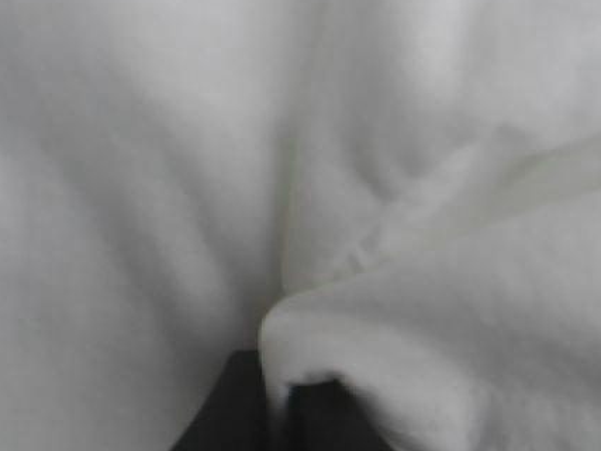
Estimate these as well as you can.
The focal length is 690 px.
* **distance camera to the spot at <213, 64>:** 4 inches
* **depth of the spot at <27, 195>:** 5 inches
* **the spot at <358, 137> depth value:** 4 inches
